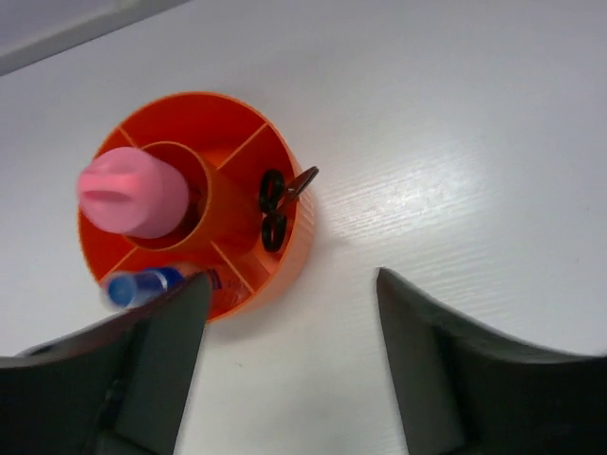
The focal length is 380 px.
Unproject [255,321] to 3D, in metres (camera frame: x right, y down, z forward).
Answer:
(-0.040, 0.075, 0.306)

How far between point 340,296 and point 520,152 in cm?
17.9

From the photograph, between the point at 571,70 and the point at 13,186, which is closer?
the point at 571,70

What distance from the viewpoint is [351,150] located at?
1.022ft

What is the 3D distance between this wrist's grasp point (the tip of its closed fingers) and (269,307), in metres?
0.165

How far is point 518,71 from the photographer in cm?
29.5

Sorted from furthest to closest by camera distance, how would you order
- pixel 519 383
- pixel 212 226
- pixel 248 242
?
pixel 248 242 → pixel 212 226 → pixel 519 383

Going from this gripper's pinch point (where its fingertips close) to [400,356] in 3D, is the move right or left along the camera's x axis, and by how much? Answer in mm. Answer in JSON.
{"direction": "right", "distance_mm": 35}

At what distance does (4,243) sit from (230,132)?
0.268 meters

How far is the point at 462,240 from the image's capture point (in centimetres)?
28.6

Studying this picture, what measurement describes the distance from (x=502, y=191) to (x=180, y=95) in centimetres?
24.3

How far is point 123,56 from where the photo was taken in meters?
0.369

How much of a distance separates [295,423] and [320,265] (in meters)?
0.124

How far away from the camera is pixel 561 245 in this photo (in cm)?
27.2

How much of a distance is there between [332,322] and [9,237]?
32.5 centimetres

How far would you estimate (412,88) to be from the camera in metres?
0.309

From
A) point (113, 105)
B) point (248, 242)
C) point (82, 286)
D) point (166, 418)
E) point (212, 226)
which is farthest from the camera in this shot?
point (113, 105)

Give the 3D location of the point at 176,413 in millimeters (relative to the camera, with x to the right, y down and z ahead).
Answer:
(-39, 56, 114)

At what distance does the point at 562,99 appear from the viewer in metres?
0.286

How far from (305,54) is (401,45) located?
0.083m

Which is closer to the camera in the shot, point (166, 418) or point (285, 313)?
point (166, 418)

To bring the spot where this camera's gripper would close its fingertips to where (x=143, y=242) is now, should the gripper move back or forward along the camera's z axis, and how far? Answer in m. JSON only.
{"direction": "forward", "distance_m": 0.054}

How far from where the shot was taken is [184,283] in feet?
0.425

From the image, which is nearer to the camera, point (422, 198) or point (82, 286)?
point (422, 198)

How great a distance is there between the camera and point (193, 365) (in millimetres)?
131

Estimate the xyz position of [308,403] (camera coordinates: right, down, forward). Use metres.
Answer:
(0.003, 0.134, 0.290)

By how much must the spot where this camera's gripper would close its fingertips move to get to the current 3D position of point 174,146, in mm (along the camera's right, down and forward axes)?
(-67, -65, 57)
